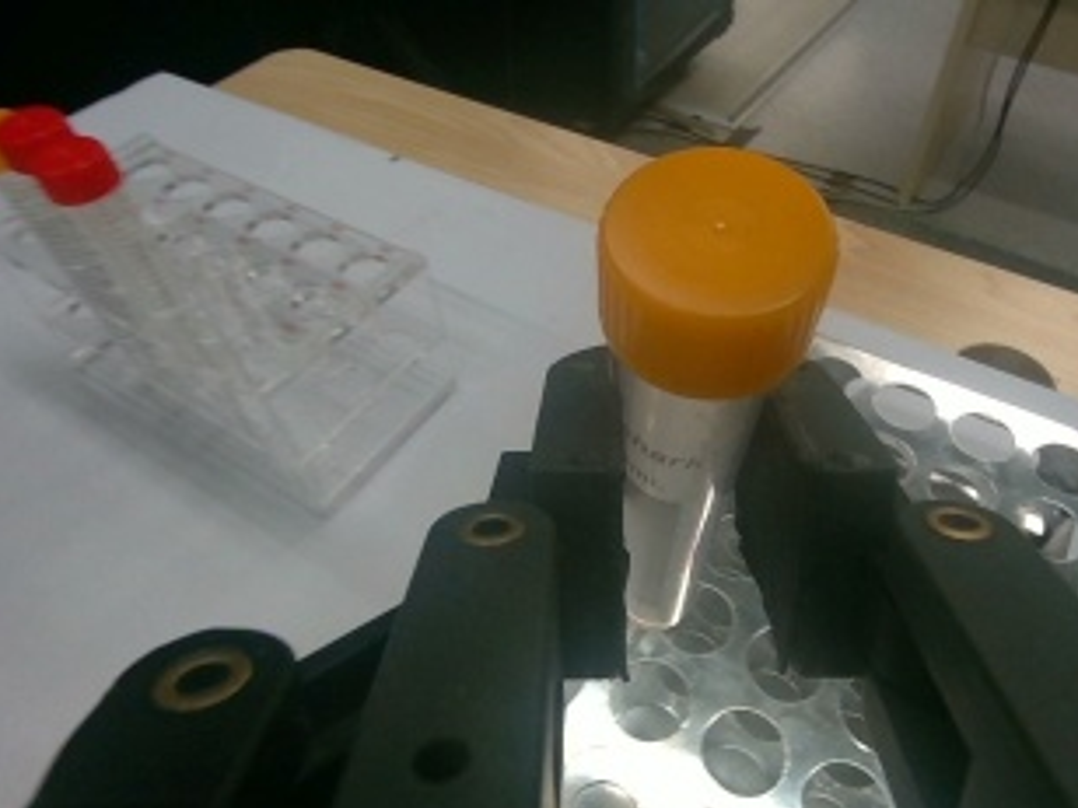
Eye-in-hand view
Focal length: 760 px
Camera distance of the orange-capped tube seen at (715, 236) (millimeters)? I'd estimate 58 mm.
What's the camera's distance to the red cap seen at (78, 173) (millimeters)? The camera is 215 mm from the red cap seen at (78, 173).
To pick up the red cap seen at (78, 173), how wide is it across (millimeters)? 19 mm or so.
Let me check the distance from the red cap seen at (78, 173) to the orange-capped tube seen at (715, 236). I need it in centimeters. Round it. Straight line: 23 cm.
